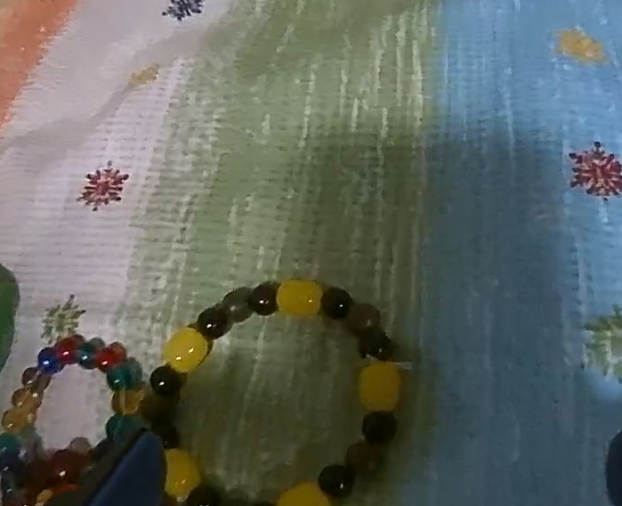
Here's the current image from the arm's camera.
**Question:** Need to know how much deeper the spot at pixel x=45, y=183 is than the spot at pixel x=408, y=329. (Unit: centimeters)
**Answer:** 7.2

**Question:** Need to know how much deeper the spot at pixel x=302, y=84 is than the striped cloth at x=568, y=153. (Unit: centimeters)
**Answer:** 4.6

**Question:** Need to know how much deeper the spot at pixel x=391, y=137 is than the spot at pixel x=340, y=318. (Unit: centimeters)
**Answer:** 2.8

**Question:** How far do you reckon the spot at pixel x=302, y=84 is from the striped cloth at x=568, y=153? (Unit: centimeters)
**Answer:** 10.7

**Question:** Report the depth value at the spot at pixel x=548, y=88. (Unit: centimeters)
**Answer:** 18.4

**Question:** Length of the straight line joining the spot at pixel x=340, y=318 and the spot at pixel x=548, y=88? (Unit: centimeters)
**Answer:** 11.5

